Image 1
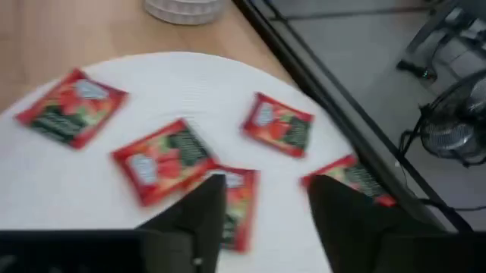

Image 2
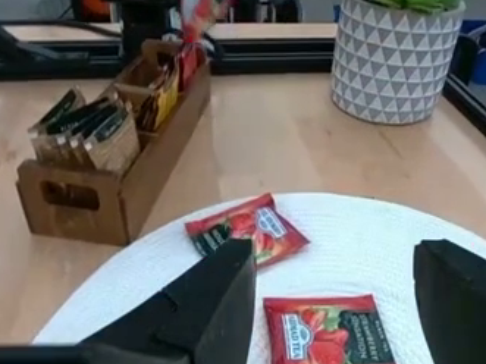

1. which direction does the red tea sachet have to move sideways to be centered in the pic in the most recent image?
left
